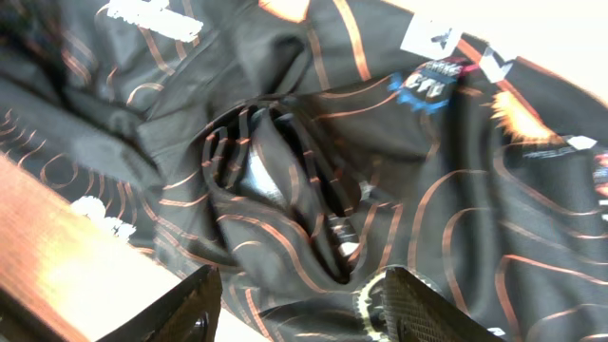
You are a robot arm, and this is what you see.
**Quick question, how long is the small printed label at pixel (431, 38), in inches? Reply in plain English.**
From one end to the other, the small printed label at pixel (431, 38) is roughly 0.9 in.

